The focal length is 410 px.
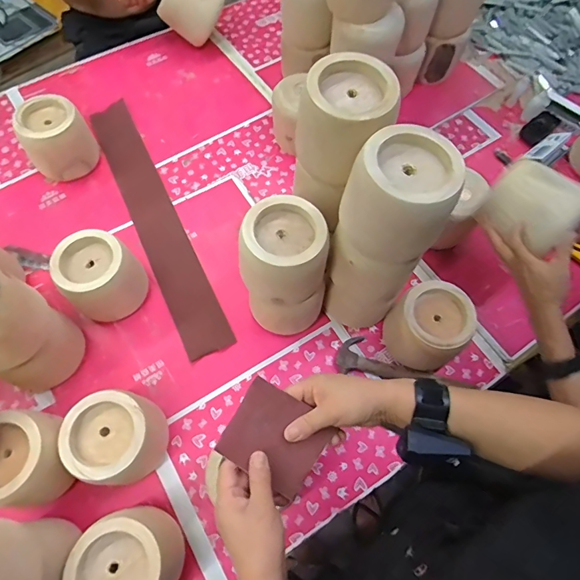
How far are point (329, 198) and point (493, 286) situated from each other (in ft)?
1.401

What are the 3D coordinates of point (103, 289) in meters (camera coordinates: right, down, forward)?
(-0.314, -0.002, 0.693)

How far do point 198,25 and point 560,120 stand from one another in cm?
94.9

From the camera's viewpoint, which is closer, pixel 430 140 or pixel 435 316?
pixel 430 140

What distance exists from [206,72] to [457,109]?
0.675 metres

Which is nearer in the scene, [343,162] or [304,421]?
[304,421]

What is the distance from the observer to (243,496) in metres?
0.425

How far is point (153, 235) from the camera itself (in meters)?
0.877

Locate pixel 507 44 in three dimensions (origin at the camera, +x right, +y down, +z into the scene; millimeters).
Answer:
(592, -668, 1124)

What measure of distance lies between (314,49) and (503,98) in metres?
0.538

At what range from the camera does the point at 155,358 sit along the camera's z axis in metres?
0.773

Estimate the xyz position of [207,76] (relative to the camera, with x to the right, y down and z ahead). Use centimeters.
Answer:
(-21.5, -55.6, 107.1)

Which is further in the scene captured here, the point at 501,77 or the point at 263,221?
the point at 501,77

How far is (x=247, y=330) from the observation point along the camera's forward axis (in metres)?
0.795

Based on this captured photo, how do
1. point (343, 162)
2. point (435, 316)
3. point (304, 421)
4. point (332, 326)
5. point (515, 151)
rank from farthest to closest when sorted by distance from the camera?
point (515, 151) > point (332, 326) > point (435, 316) > point (343, 162) > point (304, 421)

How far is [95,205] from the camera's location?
93.7cm

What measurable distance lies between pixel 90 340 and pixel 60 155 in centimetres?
39.9

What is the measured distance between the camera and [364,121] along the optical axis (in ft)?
1.664

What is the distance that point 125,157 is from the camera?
96.7 cm

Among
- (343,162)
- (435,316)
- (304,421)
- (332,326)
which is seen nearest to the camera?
(304,421)

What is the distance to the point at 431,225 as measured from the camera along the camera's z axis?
0.496 m

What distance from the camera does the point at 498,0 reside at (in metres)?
1.145

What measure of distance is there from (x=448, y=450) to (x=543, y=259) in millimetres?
368
